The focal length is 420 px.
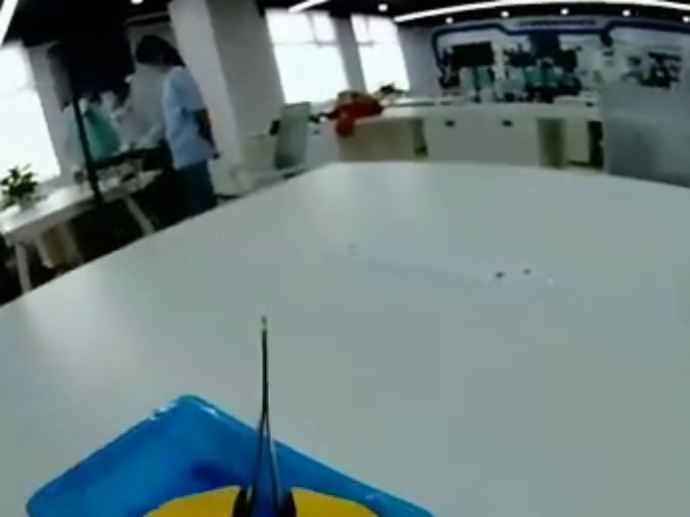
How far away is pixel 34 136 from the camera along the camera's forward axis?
3140mm

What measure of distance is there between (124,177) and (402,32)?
220.13 inches

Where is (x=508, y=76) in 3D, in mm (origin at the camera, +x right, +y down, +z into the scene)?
(2099, -2223, 4582)

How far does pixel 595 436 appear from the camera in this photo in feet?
0.703

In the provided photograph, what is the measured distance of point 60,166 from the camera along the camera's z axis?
3.399 metres

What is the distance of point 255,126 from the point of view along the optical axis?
3749mm

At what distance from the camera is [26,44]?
9.467ft

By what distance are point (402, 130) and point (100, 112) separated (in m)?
1.996

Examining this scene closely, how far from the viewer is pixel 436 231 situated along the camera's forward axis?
22.59 inches

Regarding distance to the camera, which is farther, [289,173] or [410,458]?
[289,173]

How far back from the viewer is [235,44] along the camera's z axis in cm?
343.7

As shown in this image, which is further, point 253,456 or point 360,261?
point 360,261

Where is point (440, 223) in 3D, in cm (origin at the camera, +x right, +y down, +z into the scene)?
(14.0, -5.1, 60.2)

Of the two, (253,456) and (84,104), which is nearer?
(253,456)

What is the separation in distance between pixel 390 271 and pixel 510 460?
0.285 m

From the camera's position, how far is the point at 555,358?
0.292 metres

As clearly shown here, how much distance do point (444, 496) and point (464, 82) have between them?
5.338 m

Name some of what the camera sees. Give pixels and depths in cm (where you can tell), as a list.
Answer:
- tweezers (265,414)
- container (126,504): 18.3 cm
